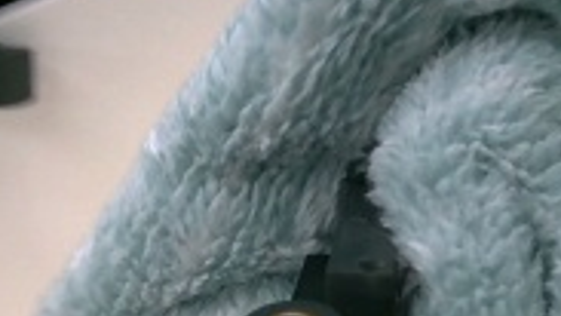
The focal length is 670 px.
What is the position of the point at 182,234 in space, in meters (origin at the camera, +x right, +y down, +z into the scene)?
(-0.012, 0.010, 0.087)

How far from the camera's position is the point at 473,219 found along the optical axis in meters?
0.072

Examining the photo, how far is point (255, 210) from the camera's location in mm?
86

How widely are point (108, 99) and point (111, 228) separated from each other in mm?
221

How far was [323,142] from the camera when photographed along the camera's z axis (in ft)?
0.267

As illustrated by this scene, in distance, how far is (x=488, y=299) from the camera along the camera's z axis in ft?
0.229

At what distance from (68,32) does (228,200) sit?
227 millimetres

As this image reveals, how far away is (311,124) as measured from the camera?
0.259 feet

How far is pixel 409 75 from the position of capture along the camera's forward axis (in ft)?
0.251

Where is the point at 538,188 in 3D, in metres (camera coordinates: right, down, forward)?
(0.029, 0.003, 0.071)

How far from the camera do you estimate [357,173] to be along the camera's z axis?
84 millimetres

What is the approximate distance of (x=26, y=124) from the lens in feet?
1.022

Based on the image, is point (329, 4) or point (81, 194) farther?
point (81, 194)

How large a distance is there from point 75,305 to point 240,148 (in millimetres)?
35

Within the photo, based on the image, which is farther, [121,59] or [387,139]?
[121,59]

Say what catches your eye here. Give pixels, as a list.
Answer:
- bin (1, 234)

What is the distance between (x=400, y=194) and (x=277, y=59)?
0.021 metres

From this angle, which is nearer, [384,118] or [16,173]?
[384,118]
